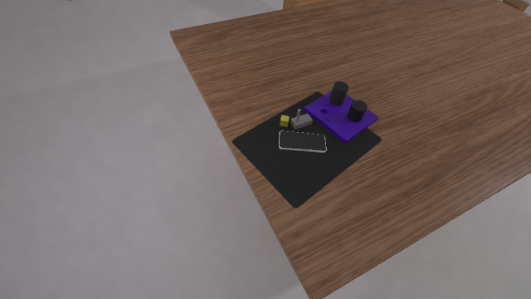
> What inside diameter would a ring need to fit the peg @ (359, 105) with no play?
About 5.1cm.
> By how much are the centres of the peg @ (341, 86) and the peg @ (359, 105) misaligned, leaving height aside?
About 9.2cm.
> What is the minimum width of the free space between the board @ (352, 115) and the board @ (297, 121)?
About 1.7cm.
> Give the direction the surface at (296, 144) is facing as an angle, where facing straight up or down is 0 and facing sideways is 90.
About 0 deg.
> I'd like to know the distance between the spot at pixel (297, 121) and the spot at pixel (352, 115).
About 18.4cm.
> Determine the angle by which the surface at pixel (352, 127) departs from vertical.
About 90 deg.
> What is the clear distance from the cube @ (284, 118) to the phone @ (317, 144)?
About 2.4cm.
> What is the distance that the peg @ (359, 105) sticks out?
About 5.4cm.
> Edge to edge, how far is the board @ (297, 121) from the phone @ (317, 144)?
About 1.5cm.
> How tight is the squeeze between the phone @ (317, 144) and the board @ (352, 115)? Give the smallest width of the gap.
About 3.3cm.
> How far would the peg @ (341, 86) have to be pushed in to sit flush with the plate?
About 6.7cm.
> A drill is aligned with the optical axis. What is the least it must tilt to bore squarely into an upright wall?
About 53 deg.
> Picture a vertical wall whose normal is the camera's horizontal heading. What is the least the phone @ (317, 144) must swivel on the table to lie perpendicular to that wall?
About 89 deg.
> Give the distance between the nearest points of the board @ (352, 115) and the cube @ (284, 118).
About 8.2cm.
